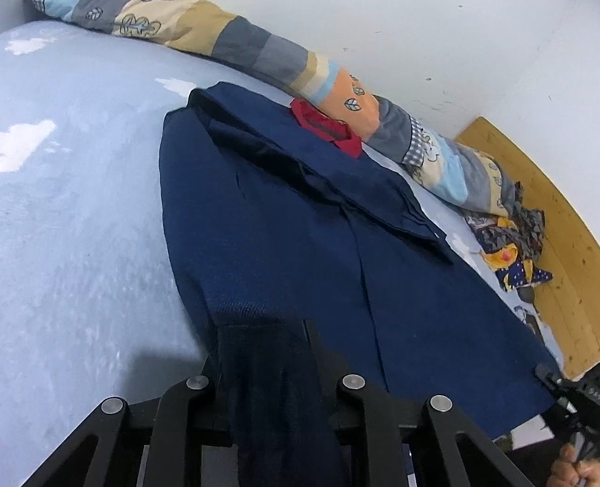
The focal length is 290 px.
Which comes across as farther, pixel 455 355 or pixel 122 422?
pixel 455 355

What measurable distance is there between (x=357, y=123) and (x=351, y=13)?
655mm

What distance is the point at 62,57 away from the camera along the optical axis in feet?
0.927

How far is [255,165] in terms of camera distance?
28.3 centimetres

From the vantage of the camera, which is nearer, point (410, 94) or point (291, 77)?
point (291, 77)

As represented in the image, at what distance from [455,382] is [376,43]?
1.332m

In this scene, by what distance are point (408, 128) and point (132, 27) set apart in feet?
2.744

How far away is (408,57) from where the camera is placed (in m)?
1.092

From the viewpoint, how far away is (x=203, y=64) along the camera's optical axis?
55.3 cm

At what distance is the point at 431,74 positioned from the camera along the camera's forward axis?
1.158 meters

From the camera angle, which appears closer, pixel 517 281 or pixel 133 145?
pixel 133 145

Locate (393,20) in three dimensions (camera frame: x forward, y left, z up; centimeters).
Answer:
(95.4, -44.4, 99.0)

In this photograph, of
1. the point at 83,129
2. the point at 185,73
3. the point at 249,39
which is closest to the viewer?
the point at 83,129

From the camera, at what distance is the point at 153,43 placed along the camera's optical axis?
526 mm

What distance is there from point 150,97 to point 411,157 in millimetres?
767

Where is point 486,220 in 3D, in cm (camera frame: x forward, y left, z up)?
(94.9, -72.2, 9.3)

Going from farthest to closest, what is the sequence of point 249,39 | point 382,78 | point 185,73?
point 382,78 → point 249,39 → point 185,73

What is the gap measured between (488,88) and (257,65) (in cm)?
134.1

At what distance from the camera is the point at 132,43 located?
0.461m

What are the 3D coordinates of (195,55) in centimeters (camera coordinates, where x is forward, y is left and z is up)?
(58.3, 24.9, 47.8)

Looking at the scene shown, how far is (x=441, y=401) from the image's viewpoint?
0.224 ft

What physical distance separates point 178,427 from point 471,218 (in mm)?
1167

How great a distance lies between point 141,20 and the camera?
1.538 ft
